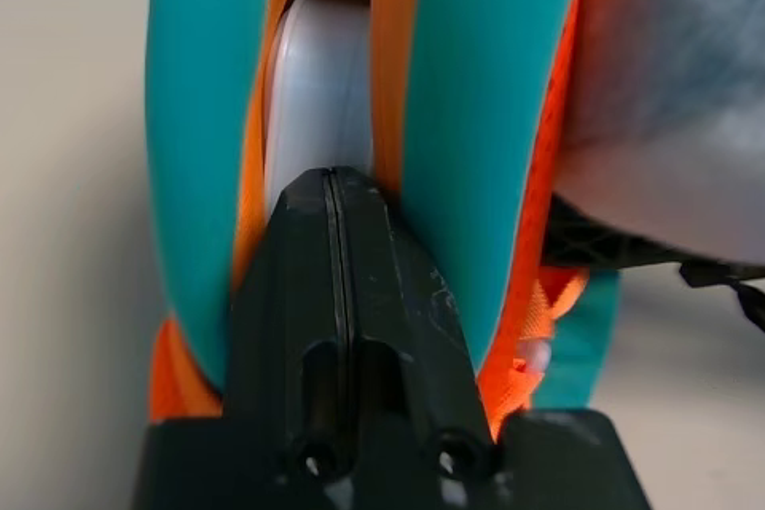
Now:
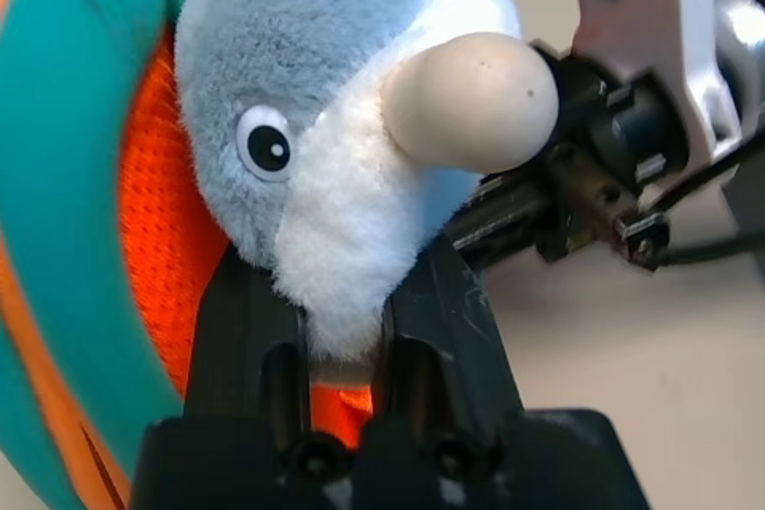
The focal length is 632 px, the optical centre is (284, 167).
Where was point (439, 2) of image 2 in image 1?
out of view
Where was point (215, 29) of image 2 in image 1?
moved
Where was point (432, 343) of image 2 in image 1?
on the gripper
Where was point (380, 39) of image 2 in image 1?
out of view
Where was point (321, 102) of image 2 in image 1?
out of view
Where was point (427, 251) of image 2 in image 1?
on the gripper
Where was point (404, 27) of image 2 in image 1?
out of view
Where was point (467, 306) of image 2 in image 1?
on the gripper
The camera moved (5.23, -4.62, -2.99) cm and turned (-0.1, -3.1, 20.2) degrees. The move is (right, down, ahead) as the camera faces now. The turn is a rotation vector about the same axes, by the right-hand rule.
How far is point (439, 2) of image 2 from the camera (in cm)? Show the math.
In image 1: out of view, so can't triangulate
Estimated depth ~ 8.9 cm
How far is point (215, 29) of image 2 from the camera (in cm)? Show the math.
In image 1: it moved, so can't triangulate
Estimated depth ~ 9.6 cm
